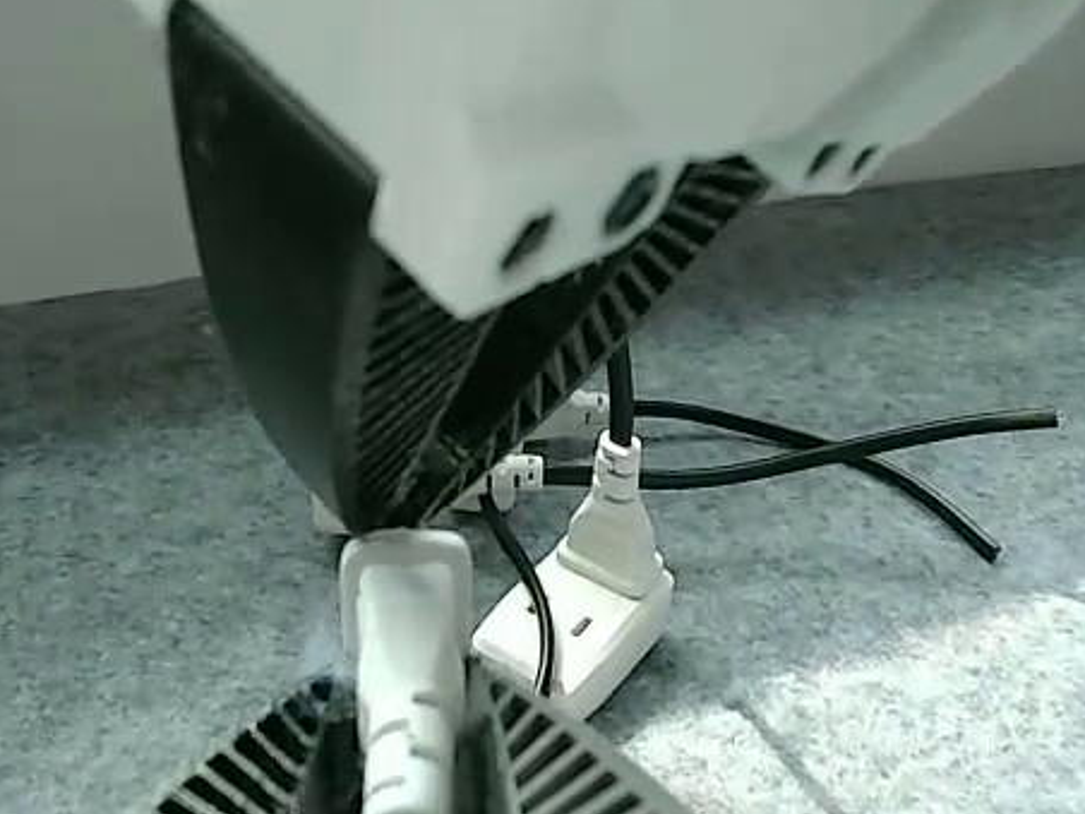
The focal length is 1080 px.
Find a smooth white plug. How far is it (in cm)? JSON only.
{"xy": [404, 579], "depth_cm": 12.8}
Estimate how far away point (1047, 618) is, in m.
0.323
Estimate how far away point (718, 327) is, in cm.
45.2
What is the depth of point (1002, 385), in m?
0.418
